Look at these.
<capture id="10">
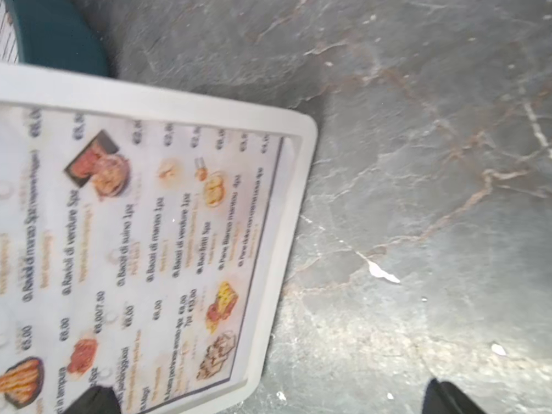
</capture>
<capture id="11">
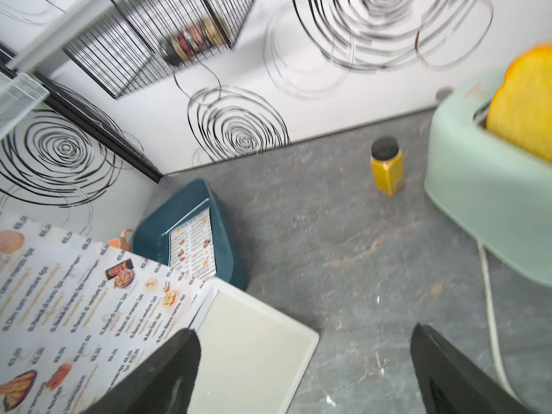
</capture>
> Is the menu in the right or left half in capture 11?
Left
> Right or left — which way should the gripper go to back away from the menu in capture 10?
Right
